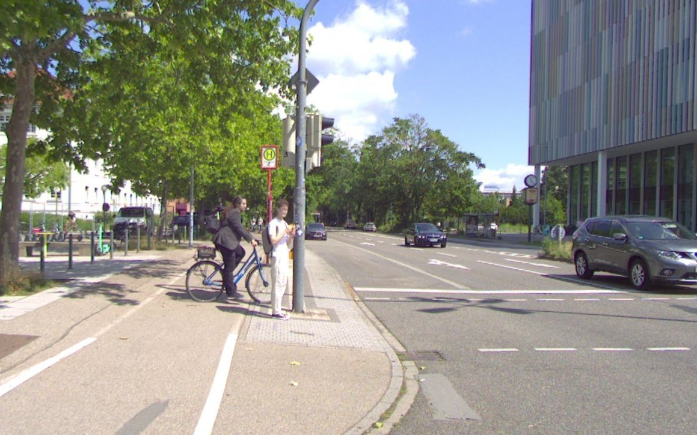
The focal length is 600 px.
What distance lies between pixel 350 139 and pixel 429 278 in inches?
2409

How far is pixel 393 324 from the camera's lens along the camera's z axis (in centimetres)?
945

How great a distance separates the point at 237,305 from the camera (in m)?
9.93

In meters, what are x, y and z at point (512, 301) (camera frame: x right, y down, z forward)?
(3.12, 1.59, 12.18)

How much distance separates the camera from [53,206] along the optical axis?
174ft

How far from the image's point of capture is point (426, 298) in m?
12.4

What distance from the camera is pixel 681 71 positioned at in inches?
1959

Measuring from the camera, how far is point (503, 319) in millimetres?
9973

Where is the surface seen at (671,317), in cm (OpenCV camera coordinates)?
(506, 154, 1032)

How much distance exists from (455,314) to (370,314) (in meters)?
1.41

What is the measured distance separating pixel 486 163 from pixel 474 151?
2.30m

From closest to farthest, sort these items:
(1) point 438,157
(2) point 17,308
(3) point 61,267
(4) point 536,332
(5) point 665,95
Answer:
(2) point 17,308 < (4) point 536,332 < (3) point 61,267 < (5) point 665,95 < (1) point 438,157

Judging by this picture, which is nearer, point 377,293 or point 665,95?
point 377,293

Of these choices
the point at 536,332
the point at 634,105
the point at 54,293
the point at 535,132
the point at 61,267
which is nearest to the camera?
the point at 536,332

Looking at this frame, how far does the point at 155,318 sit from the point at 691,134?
53.6 metres

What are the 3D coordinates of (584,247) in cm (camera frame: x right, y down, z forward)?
(638, 79, 1751)

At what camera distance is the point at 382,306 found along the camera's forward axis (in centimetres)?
1128

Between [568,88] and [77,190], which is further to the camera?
[568,88]

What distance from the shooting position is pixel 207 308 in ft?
30.5

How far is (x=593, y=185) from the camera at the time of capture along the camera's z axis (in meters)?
71.1

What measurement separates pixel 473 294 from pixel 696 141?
169 feet

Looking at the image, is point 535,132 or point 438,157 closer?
point 535,132

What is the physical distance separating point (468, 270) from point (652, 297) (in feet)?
22.5
